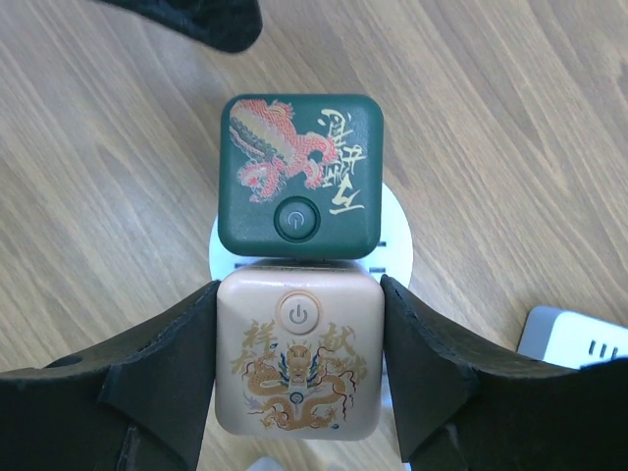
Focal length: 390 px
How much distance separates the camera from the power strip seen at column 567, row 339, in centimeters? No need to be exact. 20 cm
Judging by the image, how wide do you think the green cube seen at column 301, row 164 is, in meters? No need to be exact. 0.05 m
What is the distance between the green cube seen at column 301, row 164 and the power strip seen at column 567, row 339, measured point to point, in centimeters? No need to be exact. 18 cm
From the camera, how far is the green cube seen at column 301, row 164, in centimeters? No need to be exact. 13 cm
